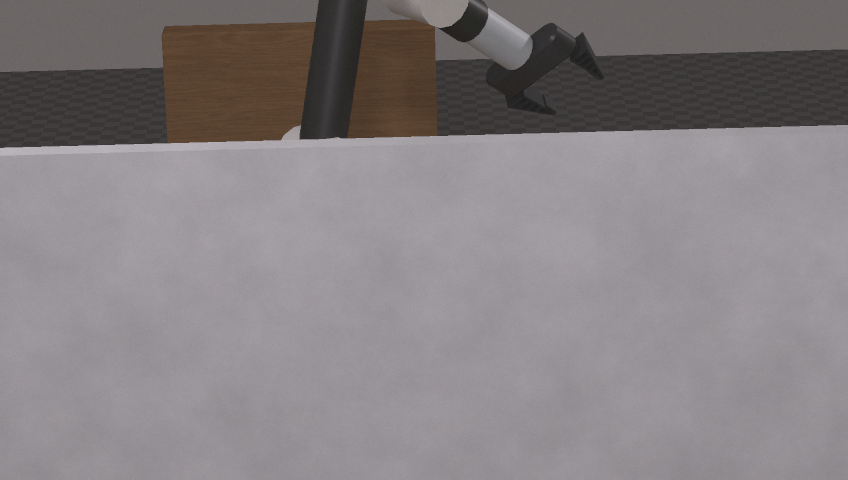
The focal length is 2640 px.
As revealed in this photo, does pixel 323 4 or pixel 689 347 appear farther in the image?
pixel 323 4

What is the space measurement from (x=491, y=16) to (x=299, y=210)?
79.6cm

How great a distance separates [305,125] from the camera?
2633 mm

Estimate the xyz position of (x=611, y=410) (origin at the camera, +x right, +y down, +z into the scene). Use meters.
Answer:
(0.144, 0.131, 2.021)

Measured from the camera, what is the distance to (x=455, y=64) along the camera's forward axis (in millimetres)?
7083

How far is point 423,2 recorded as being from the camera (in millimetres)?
2639

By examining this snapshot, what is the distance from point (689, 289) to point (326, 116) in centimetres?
71.6

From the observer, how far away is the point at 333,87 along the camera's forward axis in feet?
8.582

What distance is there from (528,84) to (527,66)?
0.092ft

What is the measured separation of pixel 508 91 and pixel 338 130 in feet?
0.804

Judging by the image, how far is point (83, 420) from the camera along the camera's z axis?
6.619ft

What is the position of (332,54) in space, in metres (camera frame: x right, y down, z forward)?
(-0.091, -0.184, 2.609)

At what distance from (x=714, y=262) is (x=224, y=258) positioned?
1.207ft

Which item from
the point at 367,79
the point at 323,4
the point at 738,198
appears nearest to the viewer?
the point at 738,198

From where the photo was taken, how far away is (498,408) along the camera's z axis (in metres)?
2.019

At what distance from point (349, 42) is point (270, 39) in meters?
2.427

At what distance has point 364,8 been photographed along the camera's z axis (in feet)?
8.580

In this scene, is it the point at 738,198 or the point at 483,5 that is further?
the point at 483,5

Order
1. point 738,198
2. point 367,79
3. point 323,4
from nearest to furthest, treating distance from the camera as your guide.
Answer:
1. point 738,198
2. point 323,4
3. point 367,79

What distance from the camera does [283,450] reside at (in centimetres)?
202.8

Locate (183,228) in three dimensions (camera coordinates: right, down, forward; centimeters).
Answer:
(-17.9, -0.9, 196.8)

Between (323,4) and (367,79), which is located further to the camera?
(367,79)

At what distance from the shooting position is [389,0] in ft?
8.802
